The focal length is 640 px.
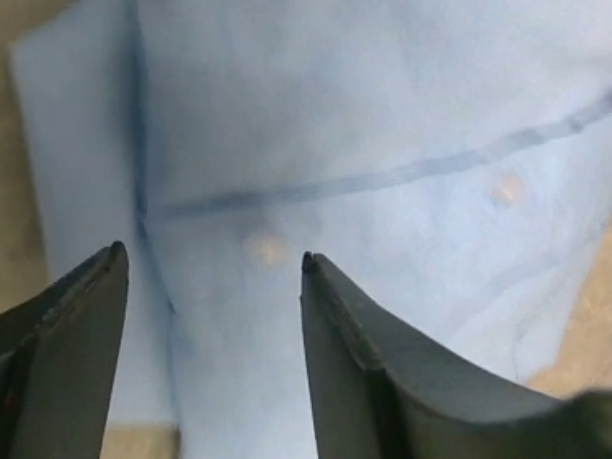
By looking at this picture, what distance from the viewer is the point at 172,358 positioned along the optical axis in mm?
203

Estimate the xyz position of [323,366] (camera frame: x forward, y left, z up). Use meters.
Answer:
(0.113, -0.003, -0.024)

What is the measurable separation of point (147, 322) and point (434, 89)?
0.111 metres

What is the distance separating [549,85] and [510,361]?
0.436 feet

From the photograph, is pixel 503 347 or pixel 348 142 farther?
pixel 503 347

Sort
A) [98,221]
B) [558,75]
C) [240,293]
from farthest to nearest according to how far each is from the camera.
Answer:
[558,75], [240,293], [98,221]

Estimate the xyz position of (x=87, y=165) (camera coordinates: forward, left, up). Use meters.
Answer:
(0.158, 0.056, 0.016)

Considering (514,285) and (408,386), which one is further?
(514,285)

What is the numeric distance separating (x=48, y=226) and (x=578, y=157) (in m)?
0.193

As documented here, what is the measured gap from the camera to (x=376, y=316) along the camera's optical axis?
0.104 m

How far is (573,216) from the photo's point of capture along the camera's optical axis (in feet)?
0.873

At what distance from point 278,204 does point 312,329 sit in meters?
0.062

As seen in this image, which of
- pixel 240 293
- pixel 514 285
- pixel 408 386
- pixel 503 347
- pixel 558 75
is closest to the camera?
pixel 408 386

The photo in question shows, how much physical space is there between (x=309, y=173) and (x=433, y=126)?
0.045 m

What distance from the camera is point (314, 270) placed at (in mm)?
133

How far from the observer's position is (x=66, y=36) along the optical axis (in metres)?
0.140

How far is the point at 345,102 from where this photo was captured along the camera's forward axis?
0.587 ft

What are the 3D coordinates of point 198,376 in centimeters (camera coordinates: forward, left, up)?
(20.9, 3.5, -4.8)

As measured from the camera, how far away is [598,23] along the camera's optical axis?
21.9 centimetres

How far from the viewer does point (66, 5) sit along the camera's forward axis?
0.138 metres

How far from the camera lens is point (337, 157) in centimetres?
18.7

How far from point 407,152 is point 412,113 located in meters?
0.013

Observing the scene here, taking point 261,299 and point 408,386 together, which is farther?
point 261,299
